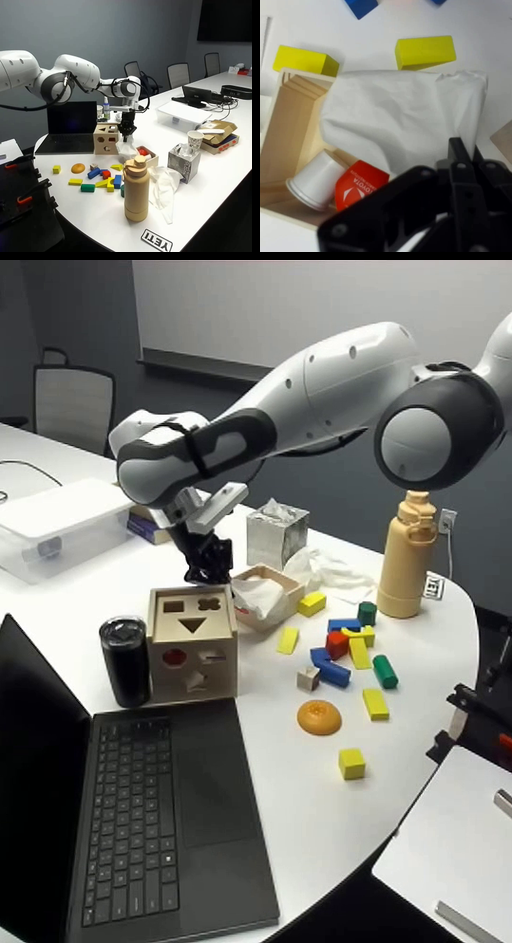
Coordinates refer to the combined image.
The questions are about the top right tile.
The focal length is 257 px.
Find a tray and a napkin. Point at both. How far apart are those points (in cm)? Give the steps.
Tray: pixel (276, 140), depth ≈ 24.5 cm
Napkin: pixel (401, 115), depth ≈ 16.7 cm
Gap across the image ≈ 12.4 cm
Depth gap = 24.5 - 16.7 = 7.8 cm
Total distance = √(gap across the image² + depth gap²) = √(12.4² + 7.8²) = 14.6 cm
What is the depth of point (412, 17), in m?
0.287
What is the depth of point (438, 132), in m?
0.165
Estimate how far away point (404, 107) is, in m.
0.168
